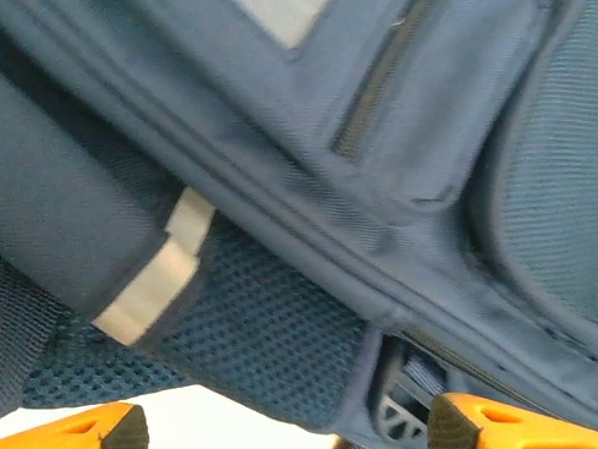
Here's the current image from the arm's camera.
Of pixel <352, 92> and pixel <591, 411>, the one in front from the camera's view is pixel <352, 92>.
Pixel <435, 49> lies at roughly 149 mm from the camera.
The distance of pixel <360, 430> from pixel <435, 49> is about 121 mm.
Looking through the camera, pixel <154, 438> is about 161 mm away.
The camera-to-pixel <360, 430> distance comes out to 152 mm.
